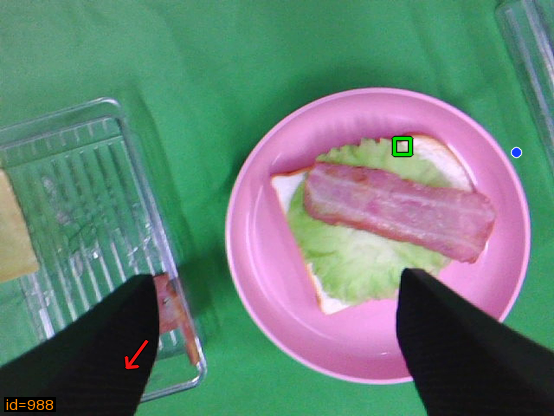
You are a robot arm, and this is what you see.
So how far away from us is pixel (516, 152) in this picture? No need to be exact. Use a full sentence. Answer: Measured from the camera, pixel (516, 152) is 33 cm away.
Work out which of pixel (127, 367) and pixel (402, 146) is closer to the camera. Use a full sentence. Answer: Of pixel (127, 367) and pixel (402, 146), the one in front from the camera's view is pixel (127, 367).
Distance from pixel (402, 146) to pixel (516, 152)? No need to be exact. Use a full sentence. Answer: The vector from pixel (516, 152) to pixel (402, 146) has a length of 10 cm.
